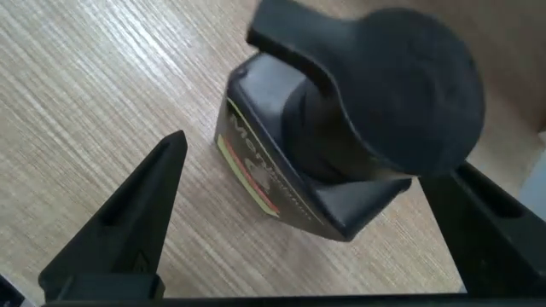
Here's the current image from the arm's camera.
i need the depth for pixel (70, 267)
Measure in metres.
0.061 m

i need the depth for pixel (138, 123)
Measure in metres.
0.156 m

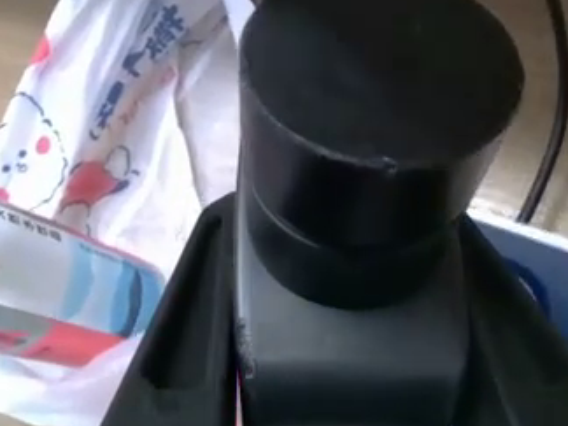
i need the depth for pixel (547, 239)
Measure in metres.
0.178 m

i need the depth for pixel (60, 276)
Measure in metres.
0.219 m

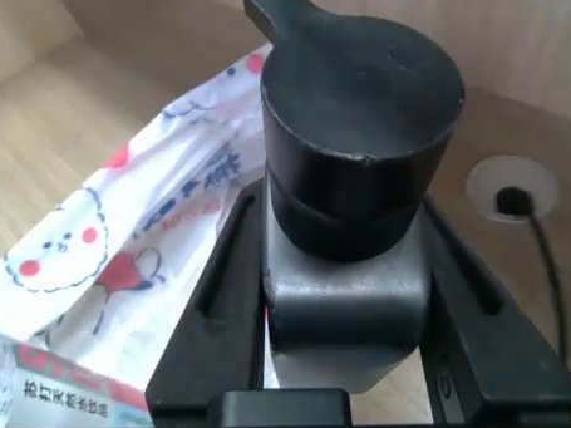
i need the depth for pixel (176, 254)
Measure in metres.
0.297 m

i need the depth for pixel (141, 368)
Measure in metres.
0.255 m

